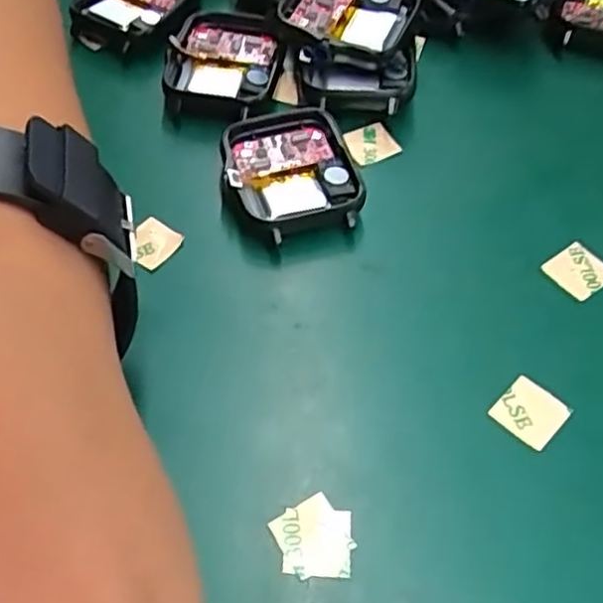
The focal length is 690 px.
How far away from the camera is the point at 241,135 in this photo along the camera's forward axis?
8.56 inches

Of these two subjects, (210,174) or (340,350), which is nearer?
(340,350)

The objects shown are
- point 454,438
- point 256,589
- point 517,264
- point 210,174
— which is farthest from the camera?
point 210,174

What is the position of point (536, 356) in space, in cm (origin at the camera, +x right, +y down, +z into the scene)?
(6.3, 1.5, 18.8)

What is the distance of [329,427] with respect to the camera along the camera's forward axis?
0.574ft

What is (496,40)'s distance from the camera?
254 mm

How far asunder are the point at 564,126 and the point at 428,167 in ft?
0.159

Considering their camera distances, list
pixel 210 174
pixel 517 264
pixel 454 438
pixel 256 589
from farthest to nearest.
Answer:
pixel 210 174 → pixel 517 264 → pixel 454 438 → pixel 256 589

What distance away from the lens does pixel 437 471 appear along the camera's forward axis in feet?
0.556

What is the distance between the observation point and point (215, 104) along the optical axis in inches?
9.07

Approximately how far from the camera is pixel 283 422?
175mm

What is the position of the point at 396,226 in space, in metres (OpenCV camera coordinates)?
(0.029, -0.023, 0.215)

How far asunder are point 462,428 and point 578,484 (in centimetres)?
3.0

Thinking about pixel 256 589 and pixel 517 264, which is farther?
pixel 517 264

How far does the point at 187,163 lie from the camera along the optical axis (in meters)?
0.238

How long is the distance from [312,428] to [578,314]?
82 mm

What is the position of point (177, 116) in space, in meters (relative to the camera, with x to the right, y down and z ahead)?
(-0.042, -0.062, 0.232)

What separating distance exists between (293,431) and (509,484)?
0.054 metres

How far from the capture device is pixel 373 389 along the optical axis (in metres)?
0.183

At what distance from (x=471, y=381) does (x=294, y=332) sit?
0.049 metres

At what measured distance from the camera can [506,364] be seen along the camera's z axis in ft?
0.611

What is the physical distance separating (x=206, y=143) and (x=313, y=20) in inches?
2.15

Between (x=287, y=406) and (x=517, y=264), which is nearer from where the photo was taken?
(x=287, y=406)
